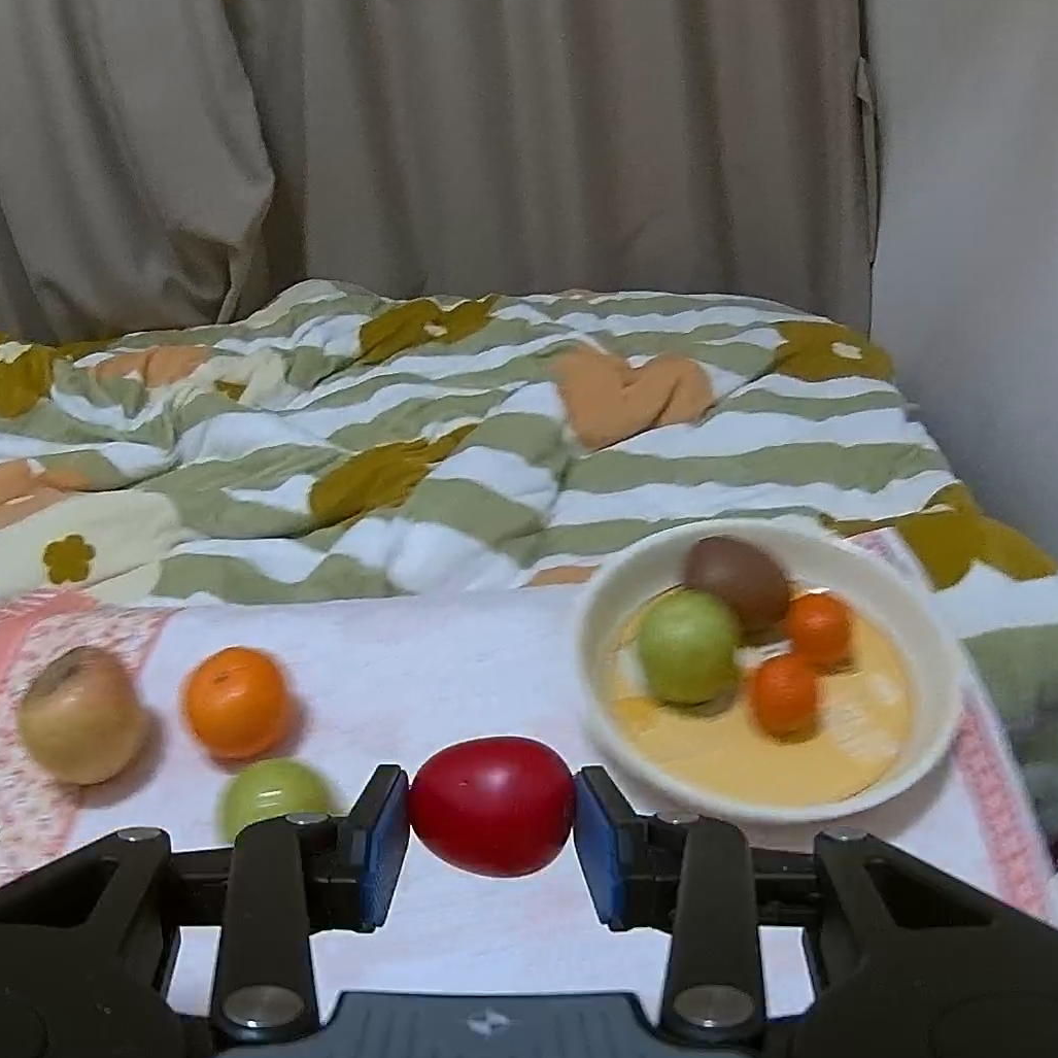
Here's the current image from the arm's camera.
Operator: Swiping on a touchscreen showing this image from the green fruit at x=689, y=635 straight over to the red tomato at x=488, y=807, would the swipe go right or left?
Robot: left
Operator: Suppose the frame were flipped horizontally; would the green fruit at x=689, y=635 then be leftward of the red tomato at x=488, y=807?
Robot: yes
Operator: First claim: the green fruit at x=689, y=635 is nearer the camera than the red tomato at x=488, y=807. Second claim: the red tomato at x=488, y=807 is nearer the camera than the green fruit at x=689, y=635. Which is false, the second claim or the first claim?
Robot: the first claim
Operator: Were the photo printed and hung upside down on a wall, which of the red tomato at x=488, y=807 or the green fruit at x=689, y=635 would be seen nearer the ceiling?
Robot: the red tomato
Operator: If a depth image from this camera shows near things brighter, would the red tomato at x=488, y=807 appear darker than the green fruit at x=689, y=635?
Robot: no
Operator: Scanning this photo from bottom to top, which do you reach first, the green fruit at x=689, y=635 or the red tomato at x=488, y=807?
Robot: the red tomato
